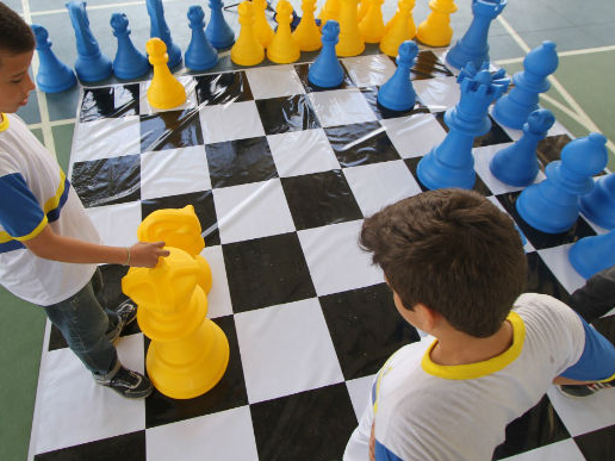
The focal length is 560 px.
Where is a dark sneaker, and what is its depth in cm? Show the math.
Location: (129, 384)
Endpoints: (97, 379), (151, 388)
Apparent size = sqrt((151 - 97)^2 + (388 - 379)^2) = 55 px
Real size: about 16.5 cm
Depth = focal length * real size / apparent size = 560 * 16.5 / 55 = 168.0 cm
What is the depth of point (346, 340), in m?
1.827
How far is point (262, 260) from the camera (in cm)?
204.1
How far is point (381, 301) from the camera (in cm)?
193.0
